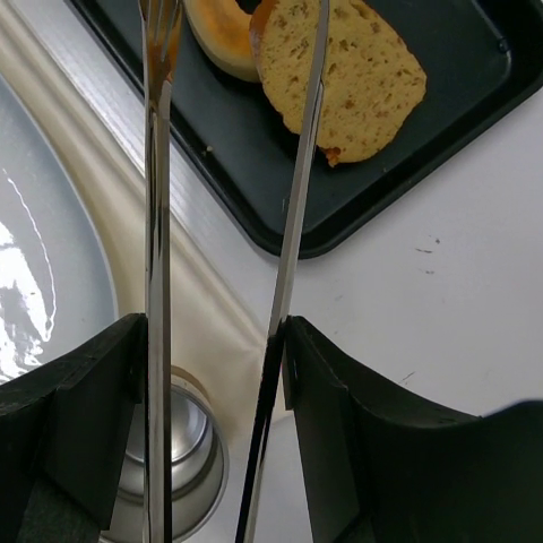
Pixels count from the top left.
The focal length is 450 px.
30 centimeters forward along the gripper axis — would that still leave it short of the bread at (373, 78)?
no
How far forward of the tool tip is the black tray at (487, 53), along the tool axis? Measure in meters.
0.226
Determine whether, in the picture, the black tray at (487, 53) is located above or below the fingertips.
above
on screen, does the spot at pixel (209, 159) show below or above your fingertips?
above
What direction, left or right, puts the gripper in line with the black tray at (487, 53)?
right
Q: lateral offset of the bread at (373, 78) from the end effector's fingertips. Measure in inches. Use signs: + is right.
3.4
